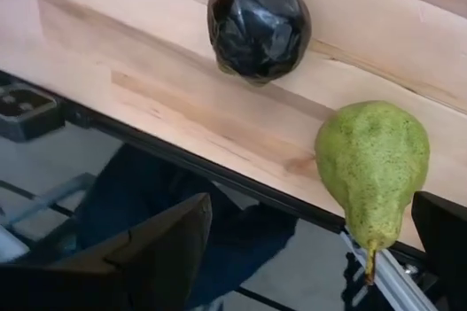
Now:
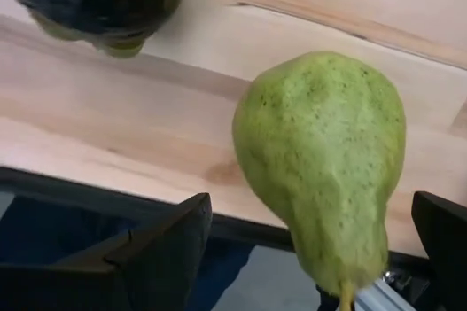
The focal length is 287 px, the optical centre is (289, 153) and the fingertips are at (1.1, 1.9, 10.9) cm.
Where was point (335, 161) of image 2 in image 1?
[378, 172]
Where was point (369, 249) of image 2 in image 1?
[390, 225]
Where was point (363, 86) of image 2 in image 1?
[403, 130]
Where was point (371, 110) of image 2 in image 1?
[405, 145]
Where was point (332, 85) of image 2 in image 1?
[384, 127]
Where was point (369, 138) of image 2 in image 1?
[401, 162]
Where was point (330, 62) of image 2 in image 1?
[386, 112]
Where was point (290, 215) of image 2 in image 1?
[345, 199]
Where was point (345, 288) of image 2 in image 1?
[371, 243]
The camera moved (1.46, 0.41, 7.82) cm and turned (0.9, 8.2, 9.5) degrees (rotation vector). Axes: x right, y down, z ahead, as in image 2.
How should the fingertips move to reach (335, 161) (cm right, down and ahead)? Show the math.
In image 1: (378, 172)
Lens distortion: small
Corrected for the turn = (378, 172) rotated by (-0.9, -8.2, -9.5) degrees = (337, 165)
Disparity in y = 165 - 161 = 4 px, too small to triangulate
Depth by eye ≈ 9.5 cm
Right of the camera = (x - centre x) × depth / focal length = (335 - 289) × 9.5 / 287 = 1.5 cm
Down from the camera = (y - centre y) × depth / focal length = (161 - 153) × 9.5 / 287 = 0.3 cm
From the fingertips = (right, down, depth) - fingertips = (1.5, 0.3, 9.5) - (1.1, 1.9, 10.9) = (0.4, -1.6, -1.4) cm
Would closing now pinch that exact spot? no
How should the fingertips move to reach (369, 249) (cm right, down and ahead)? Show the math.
In image 1: (390, 225)
Lens distortion: small
Corrected for the turn = (390, 225) rotated by (-0.9, -8.2, -9.5) degrees = (356, 213)
Disparity in y = 213 - 249 = -36 px
Pixels from centre = 213 - 153 = 60 px
Depth = (focal length × move down - pixels from centre × move ahead) / disparity = (287 × 0.41 - 60 × 7.82) / (-36) = (117.67 - 469.2) / (-36) = -351.53 / (-36) = 9.8 cm
Right of the camera = (x - centre x) × depth / focal length = (369 - 289) × 9.8 / 287 = 2.7 cm
Down from the camera = (y - centre y) × depth / focal length = (249 - 153) × 9.8 / 287 = 3.3 cm
From the fingertips = (right, down, depth) - fingertips = (2.7, 3.3, 9.8) - (1.1, 1.9, 10.9) = (1.6, 1.4, -1.1) cm
Would closing now pinch that exact spot? yes
